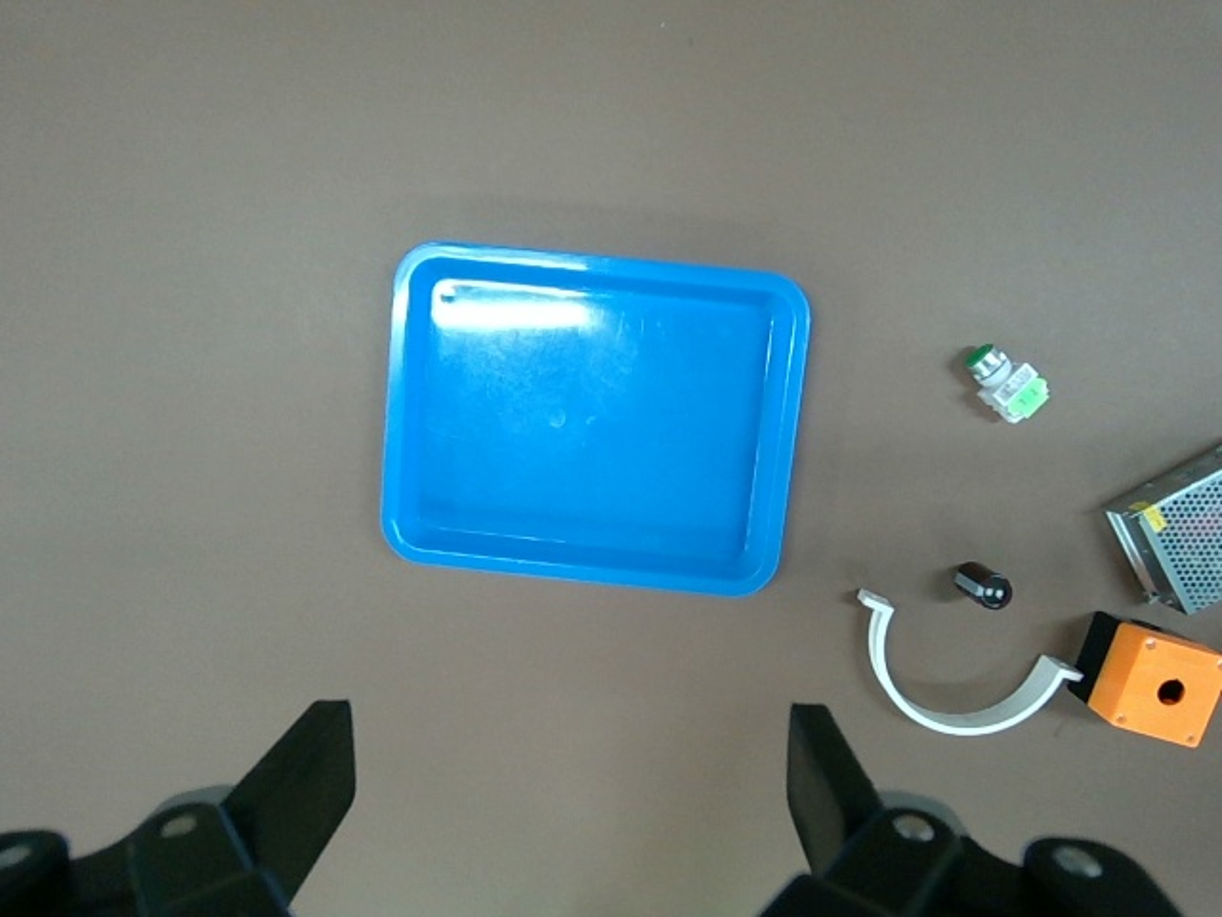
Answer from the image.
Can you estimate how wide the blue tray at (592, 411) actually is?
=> 33.0 cm
